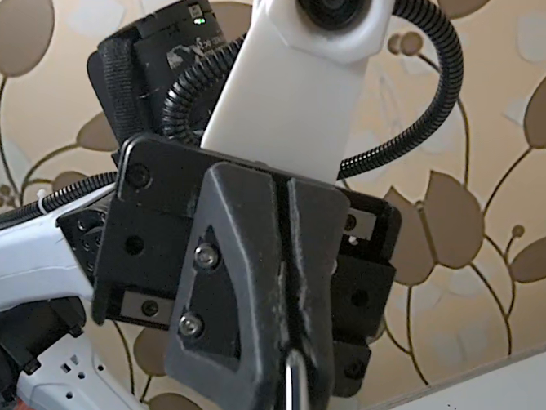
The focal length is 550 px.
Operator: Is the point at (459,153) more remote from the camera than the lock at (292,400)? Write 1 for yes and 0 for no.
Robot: 1
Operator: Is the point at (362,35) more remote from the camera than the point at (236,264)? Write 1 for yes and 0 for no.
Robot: 1
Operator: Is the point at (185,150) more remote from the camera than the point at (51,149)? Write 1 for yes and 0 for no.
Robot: 0
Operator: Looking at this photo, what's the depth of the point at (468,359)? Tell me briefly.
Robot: In this image, the depth of the point at (468,359) is roughly 791mm.
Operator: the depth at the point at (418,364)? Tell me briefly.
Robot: The point at (418,364) sits 794mm from the camera.
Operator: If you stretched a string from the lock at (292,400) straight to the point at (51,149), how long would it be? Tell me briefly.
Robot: The vector from the lock at (292,400) to the point at (51,149) has a length of 679mm.
